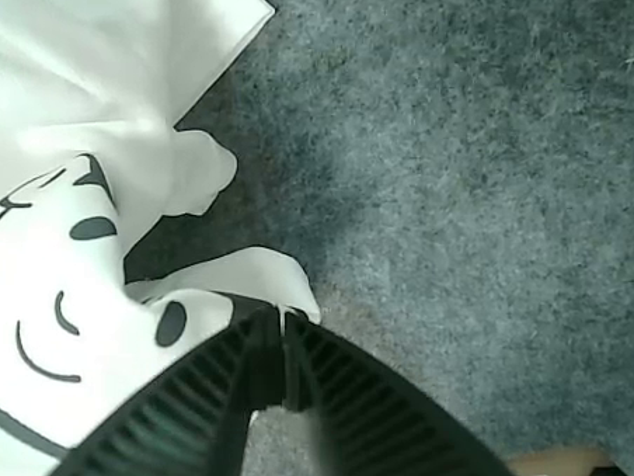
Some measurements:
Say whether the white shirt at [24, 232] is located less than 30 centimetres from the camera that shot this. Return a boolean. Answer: true
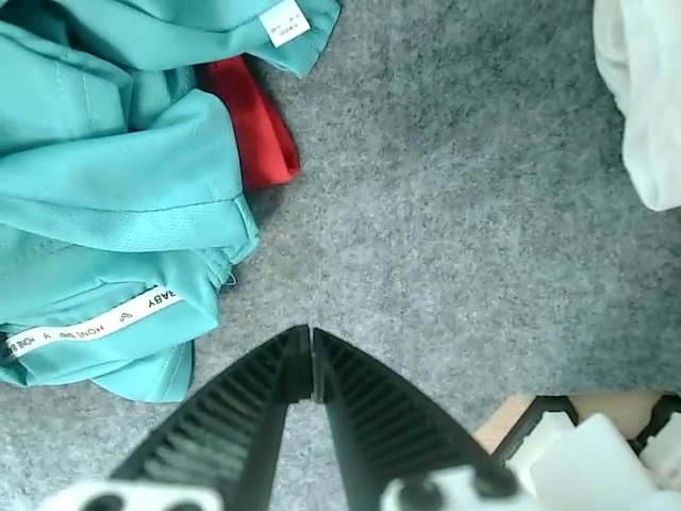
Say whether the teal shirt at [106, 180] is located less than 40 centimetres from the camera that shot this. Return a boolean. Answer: true
